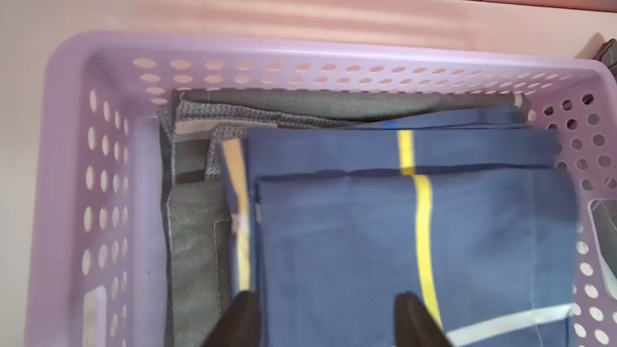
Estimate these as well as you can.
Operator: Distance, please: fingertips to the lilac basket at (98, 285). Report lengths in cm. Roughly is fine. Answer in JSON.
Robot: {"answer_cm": 10}
